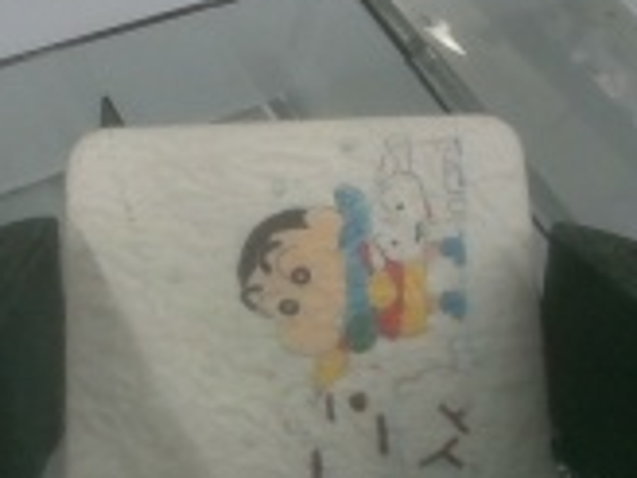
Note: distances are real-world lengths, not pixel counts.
straight-line distance the point at <308, 441> to the point at <328, 375> = 0.7cm.
the point at <95, 25> or the small white square pack at <297, 359> farther away = The point at <95, 25>.
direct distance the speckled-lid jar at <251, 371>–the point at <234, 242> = No speckled-lid jar in this image.
nearer the camera, the point at <607, 71> or the point at <172, 106> = The point at <172, 106>.
